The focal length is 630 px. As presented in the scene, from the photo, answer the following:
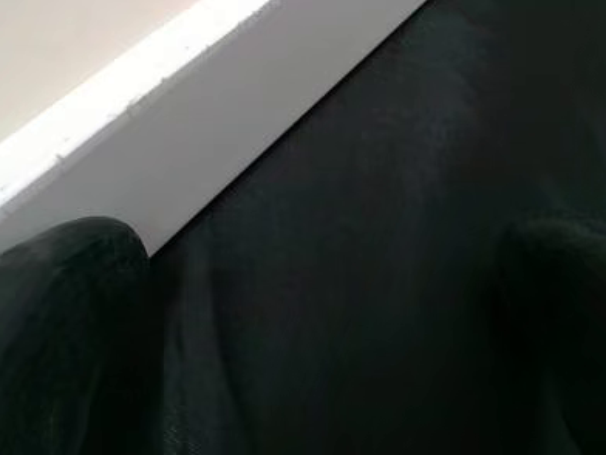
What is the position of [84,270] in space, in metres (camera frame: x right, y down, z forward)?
(-0.027, 0.005, 0.077)

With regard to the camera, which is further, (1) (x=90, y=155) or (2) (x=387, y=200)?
(2) (x=387, y=200)

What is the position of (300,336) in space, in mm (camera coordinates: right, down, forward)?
(-1, 17, 103)

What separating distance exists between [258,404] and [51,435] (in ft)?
0.112

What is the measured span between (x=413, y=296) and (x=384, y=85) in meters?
0.050

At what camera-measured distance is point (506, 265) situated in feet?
0.312

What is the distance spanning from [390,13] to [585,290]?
0.066m

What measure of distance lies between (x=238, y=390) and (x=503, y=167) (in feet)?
0.210

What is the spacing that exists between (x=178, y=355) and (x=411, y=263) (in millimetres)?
42

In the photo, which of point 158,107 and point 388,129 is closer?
point 158,107

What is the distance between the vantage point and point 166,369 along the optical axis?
0.095 m

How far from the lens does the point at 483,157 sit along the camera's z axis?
0.122 meters

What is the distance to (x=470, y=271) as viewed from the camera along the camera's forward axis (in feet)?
0.355

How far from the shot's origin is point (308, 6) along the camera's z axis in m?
0.100

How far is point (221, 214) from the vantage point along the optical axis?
112mm

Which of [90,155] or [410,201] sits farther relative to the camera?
[410,201]

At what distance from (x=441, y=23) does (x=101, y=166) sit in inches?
3.68

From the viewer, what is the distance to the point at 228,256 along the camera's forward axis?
0.358ft

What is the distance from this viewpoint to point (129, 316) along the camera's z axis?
90 millimetres

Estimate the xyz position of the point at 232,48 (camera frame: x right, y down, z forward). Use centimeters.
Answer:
(-1.1, -2.7, 9.2)

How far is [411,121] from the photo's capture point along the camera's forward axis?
0.128 metres
